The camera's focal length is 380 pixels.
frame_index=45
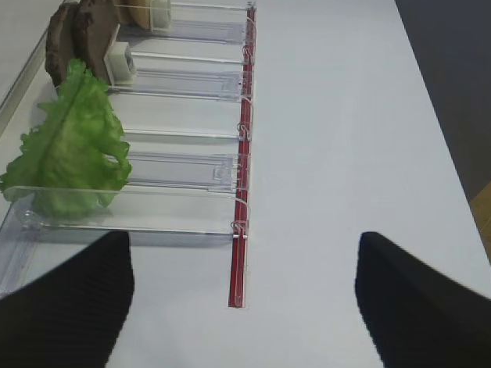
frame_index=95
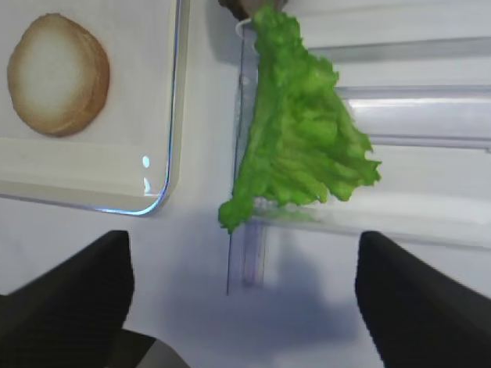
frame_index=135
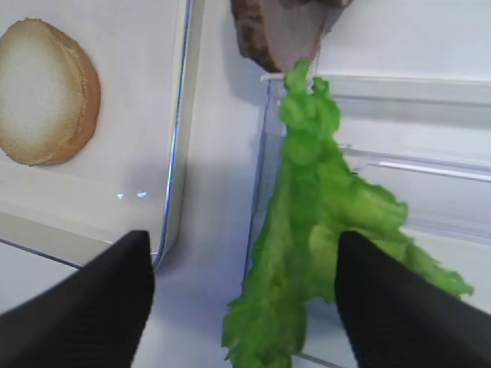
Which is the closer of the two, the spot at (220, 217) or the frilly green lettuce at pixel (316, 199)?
frilly green lettuce at pixel (316, 199)
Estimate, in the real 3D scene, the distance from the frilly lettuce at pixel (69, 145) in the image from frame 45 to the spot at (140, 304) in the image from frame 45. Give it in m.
0.128
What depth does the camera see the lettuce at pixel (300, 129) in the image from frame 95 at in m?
0.180
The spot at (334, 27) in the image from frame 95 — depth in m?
0.244
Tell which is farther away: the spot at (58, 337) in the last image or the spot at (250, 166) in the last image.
spot at (250, 166) in the last image
